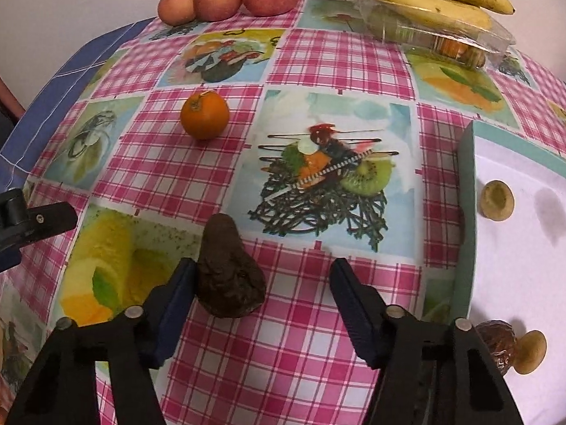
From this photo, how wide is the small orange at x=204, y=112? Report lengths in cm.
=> approx. 3.4 centimetres
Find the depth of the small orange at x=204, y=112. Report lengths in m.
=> approx. 0.158 metres
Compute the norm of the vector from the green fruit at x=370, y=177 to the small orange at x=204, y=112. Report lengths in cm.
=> approx. 11.4 centimetres
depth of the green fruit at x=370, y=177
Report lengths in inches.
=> approx. 5.6 inches
